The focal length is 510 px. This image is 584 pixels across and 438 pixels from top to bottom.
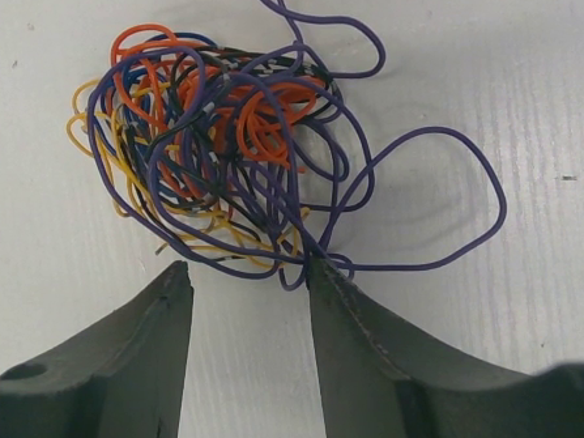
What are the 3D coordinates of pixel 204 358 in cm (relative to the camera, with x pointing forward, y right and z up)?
(20.0, -3.5, -5.5)

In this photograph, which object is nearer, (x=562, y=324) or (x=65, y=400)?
(x=65, y=400)

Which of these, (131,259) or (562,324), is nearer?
(562,324)

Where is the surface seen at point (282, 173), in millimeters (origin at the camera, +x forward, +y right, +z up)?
(169, -3, 15)

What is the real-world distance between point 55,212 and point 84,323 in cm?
4.9

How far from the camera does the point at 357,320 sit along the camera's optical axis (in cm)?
9.8

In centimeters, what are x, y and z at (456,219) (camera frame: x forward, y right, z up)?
(17.4, 5.5, 0.0)

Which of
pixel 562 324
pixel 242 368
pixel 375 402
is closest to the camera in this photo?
pixel 375 402

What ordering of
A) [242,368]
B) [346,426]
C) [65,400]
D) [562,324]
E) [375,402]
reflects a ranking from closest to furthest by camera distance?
[65,400] < [375,402] < [346,426] < [562,324] < [242,368]

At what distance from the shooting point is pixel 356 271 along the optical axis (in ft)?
0.604

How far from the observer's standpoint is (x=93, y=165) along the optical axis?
0.663 feet

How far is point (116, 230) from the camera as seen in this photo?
0.666 ft

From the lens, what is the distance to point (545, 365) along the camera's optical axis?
0.567ft

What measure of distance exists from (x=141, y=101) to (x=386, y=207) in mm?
89

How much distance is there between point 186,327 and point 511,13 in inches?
5.43

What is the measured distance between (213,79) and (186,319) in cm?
7.2

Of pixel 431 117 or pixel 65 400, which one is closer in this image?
pixel 65 400

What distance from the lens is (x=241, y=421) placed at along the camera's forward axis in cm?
20.0

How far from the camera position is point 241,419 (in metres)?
0.200

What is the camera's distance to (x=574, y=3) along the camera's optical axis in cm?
15.9

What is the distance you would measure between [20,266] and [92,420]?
7.23 inches

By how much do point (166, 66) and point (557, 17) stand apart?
4.78 inches

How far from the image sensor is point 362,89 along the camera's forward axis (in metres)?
0.175
